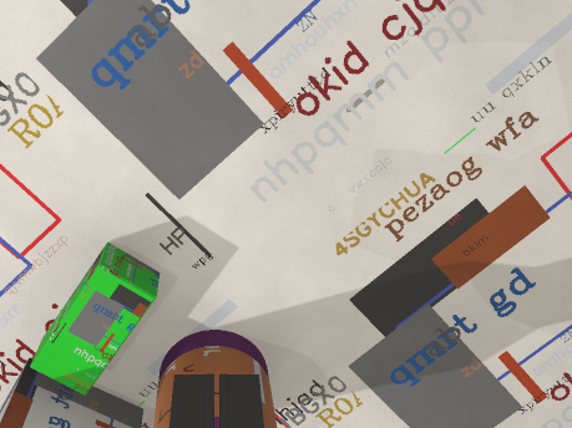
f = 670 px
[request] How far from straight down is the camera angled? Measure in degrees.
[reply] 21
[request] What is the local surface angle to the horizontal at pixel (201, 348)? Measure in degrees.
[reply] 89
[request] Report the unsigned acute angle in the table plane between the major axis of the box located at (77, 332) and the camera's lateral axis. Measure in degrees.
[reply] 54
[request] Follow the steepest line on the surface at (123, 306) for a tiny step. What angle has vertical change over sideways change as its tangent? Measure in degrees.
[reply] 0
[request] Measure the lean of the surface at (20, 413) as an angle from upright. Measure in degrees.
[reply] 0
